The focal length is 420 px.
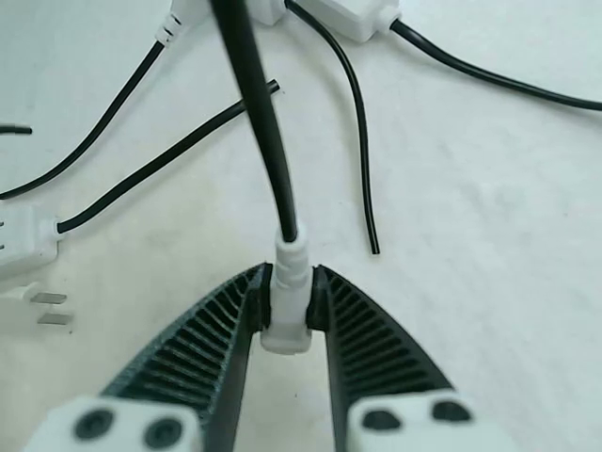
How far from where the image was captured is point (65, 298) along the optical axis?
0.693ft

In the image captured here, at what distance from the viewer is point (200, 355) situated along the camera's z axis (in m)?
0.093

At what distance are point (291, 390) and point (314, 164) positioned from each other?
0.099 m

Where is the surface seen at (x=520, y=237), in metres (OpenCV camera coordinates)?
(0.083, 0.004, 0.167)

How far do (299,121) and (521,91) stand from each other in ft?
0.320

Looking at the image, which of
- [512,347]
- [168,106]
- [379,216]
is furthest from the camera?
[168,106]

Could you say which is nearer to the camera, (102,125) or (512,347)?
(512,347)

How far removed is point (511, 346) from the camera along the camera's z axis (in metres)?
0.160

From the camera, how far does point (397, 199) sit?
18.3 cm

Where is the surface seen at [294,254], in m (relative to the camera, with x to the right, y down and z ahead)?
(-0.004, 0.008, 0.114)

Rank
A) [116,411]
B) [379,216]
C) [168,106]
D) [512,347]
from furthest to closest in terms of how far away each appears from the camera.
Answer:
1. [168,106]
2. [379,216]
3. [512,347]
4. [116,411]

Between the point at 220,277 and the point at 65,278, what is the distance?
8.5cm

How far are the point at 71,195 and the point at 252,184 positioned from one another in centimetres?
10.3

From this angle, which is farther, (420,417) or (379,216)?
(379,216)

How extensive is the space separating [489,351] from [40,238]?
20.7 cm

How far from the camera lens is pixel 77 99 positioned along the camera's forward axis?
0.243m

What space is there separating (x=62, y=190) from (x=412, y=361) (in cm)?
21.4

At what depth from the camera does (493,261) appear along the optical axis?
0.168 meters

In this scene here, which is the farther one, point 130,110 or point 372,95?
point 130,110

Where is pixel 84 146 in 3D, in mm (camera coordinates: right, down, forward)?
(-121, -43, 229)

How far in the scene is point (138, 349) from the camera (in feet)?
0.646

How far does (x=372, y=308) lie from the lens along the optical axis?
4.39 inches

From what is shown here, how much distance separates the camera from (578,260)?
6.32 inches
